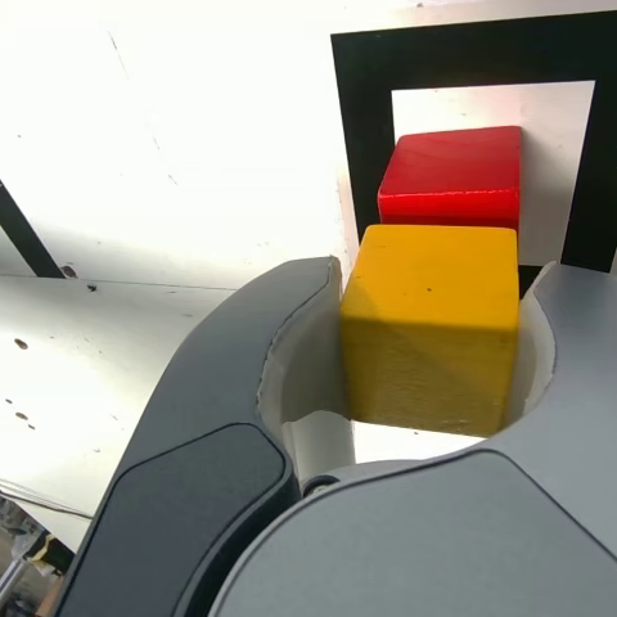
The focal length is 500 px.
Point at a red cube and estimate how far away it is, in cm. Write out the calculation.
Pixel: (451, 176)
Edge pixels: (385, 176), (519, 178)
Size in pixels = sqrt((519 - 385)^2 + (178 - 176)^2) = 134 px
Actual size ≈ 3.9 cm
Distance = focal length * actual size / size in pixels = 500 * 3.9 / 134 = 14.6 cm
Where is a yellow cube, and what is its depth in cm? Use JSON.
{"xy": [431, 296], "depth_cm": 11.0}
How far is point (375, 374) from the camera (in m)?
0.116
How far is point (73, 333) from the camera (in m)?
0.310
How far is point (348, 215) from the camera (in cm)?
20.1
